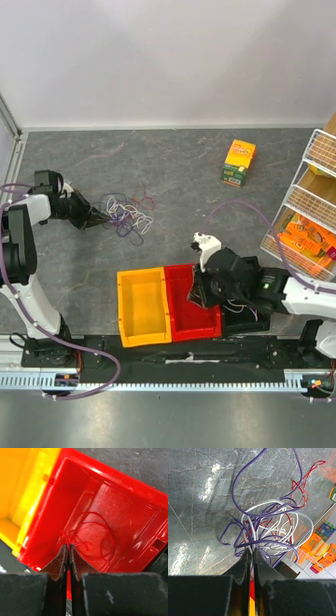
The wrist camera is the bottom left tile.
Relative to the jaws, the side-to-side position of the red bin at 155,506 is 7 cm right.
